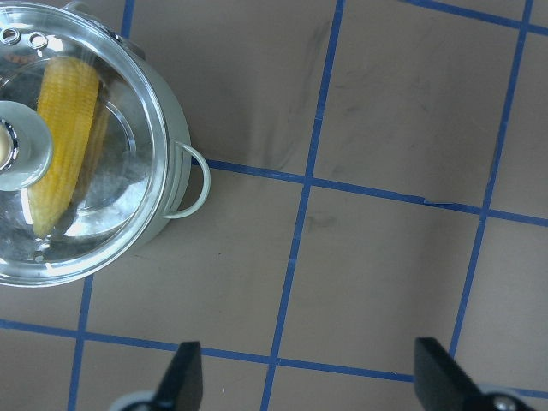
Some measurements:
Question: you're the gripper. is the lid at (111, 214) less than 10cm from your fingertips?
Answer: no

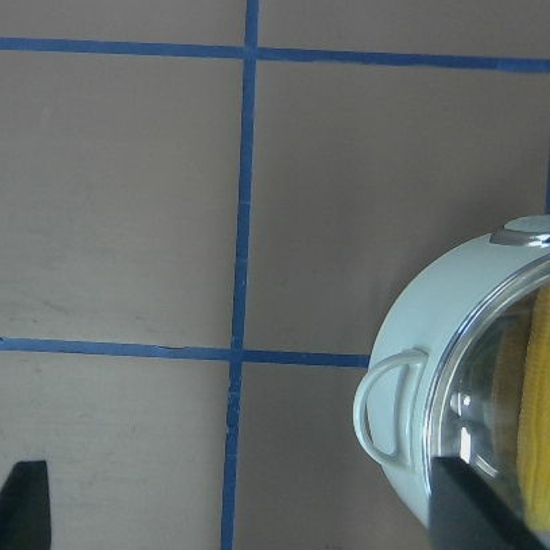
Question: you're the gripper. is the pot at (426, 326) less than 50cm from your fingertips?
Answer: yes

